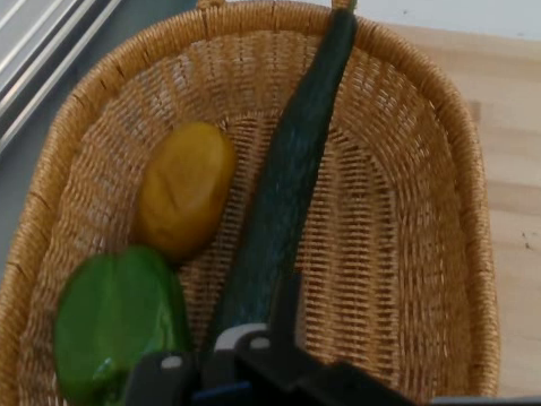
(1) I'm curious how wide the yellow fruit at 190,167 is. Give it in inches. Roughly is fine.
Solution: 2 inches
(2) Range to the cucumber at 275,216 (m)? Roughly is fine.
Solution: 0.40 meters
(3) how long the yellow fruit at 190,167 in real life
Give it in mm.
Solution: 87 millimeters
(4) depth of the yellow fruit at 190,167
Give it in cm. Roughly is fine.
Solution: 42 centimeters
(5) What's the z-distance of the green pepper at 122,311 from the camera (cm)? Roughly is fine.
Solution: 36 centimeters
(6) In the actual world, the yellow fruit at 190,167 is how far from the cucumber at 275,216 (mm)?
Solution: 62 millimeters
